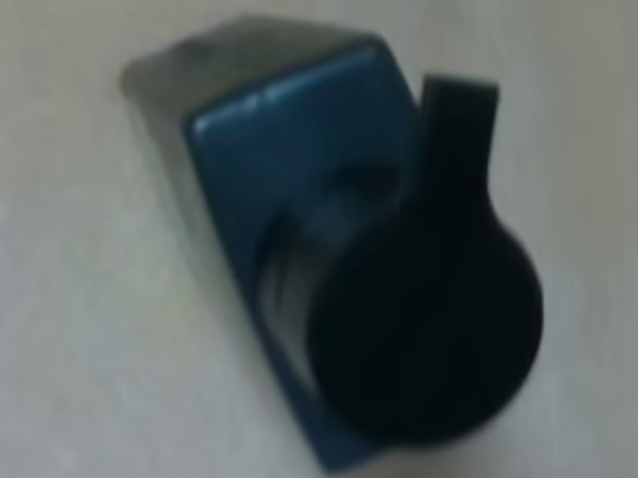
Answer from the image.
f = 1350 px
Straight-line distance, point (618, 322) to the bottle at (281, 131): 15.8 centimetres.
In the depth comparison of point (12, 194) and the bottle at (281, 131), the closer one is the bottle at (281, 131).
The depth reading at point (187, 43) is 28.3 centimetres.
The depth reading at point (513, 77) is 31.1 centimetres.
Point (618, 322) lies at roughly 32.7 centimetres from the camera.
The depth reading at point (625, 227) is 32.3 centimetres.
